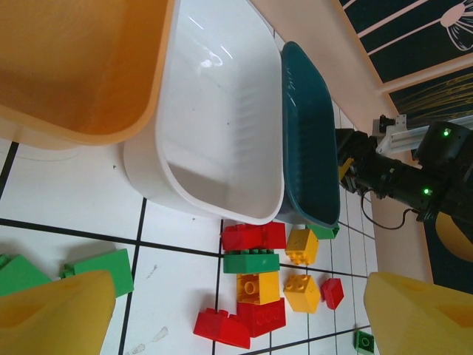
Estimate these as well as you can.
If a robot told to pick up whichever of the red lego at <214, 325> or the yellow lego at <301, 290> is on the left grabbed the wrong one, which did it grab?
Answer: The yellow lego.
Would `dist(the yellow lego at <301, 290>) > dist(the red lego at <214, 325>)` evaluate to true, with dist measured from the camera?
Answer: Yes.
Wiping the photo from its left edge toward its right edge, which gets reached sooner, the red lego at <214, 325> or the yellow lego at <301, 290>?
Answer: The red lego.
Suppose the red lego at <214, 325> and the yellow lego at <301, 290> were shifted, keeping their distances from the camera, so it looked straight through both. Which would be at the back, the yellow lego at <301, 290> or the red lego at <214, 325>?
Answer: The yellow lego.
